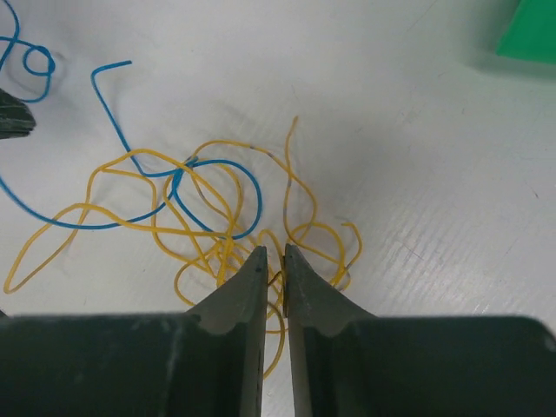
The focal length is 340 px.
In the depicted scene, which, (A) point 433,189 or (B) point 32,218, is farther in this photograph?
(B) point 32,218

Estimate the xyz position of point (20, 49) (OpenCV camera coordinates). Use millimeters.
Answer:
(-161, -101, 209)

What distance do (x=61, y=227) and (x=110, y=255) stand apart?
0.126 feet

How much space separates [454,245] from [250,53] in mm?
141

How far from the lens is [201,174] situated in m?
0.185

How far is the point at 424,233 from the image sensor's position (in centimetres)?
16.2

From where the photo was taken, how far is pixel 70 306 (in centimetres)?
20.6

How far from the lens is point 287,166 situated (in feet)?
0.575

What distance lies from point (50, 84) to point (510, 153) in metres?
0.256

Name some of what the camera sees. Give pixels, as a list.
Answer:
- yellow cables (217, 226)
- blue cable (223, 162)

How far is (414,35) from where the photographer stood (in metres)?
0.162

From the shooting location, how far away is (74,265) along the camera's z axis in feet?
0.671

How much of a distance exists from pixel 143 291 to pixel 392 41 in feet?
0.617

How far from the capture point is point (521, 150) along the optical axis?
0.153 metres

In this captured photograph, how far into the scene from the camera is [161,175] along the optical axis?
19.0cm

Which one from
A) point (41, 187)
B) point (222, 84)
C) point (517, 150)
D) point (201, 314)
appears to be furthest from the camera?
point (41, 187)

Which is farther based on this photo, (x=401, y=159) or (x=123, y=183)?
(x=123, y=183)

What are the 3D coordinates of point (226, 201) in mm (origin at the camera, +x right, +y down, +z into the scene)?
(-28, -6, 182)
